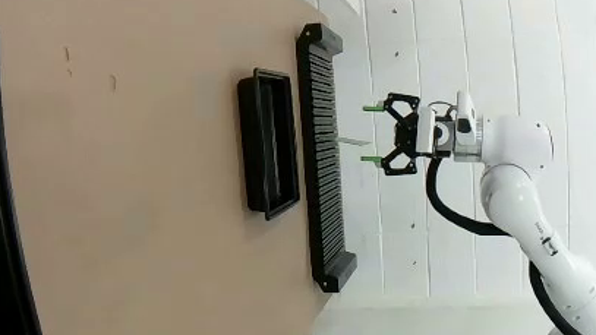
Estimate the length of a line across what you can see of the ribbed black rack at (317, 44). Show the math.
Physical size ≈ 47.5 cm
Edges: (317, 23), (335, 292)
Size in pixels = √((335 − 317)² + (292 − 23)²) = 270 px
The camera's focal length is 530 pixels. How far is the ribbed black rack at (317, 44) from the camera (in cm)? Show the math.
Depth = focal length × physical size / size in pixels = 530 × 47.5 / 270 = 93.2 cm
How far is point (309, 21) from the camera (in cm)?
95.5
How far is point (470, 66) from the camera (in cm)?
191.6
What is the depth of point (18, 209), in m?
0.29
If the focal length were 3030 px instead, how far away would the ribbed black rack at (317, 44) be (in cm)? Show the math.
Depth = focal length × physical size / size in pixels = 3030 × 47.5 / 270 = 533.1 cm
